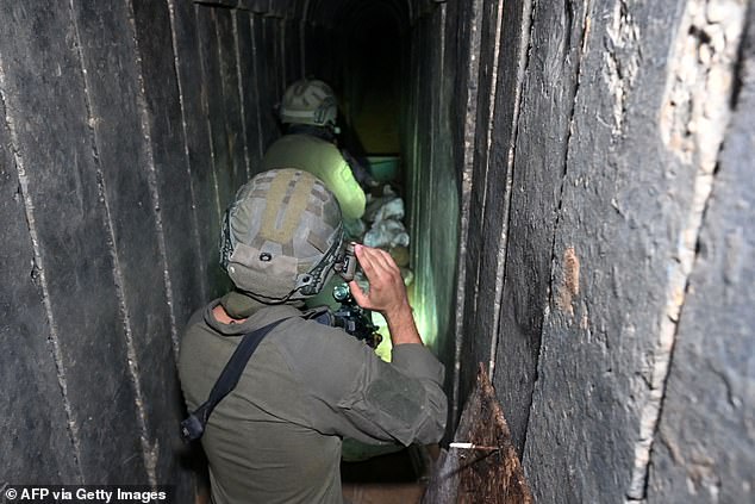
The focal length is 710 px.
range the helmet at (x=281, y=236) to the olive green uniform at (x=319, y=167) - 1.5 m
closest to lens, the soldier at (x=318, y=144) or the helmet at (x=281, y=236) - the helmet
